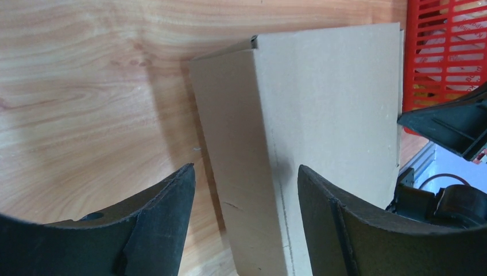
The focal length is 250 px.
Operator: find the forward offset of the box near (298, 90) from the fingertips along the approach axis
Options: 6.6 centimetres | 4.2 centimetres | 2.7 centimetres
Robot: 4.2 centimetres
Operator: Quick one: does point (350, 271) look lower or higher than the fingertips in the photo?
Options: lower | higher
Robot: lower
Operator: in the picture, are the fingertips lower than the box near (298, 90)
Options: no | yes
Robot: yes
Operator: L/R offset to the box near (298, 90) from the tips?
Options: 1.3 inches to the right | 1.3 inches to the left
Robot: 1.3 inches to the right
